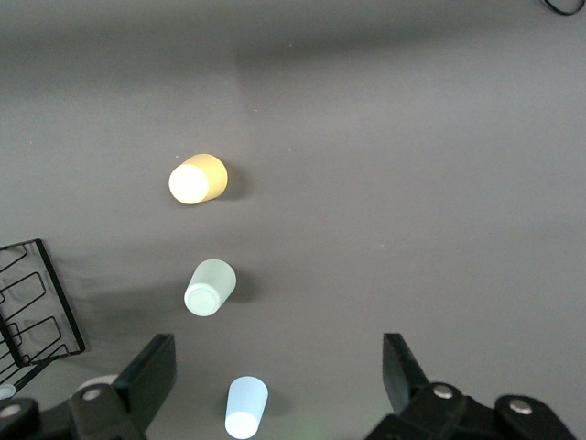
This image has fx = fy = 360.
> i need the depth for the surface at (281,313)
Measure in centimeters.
About 64.6 centimeters
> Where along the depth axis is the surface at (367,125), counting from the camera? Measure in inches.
About 22.1 inches
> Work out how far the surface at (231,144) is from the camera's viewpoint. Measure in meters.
About 0.571 meters
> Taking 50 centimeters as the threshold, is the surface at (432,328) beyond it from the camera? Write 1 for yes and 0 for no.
1
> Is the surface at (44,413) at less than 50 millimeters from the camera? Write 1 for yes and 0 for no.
0
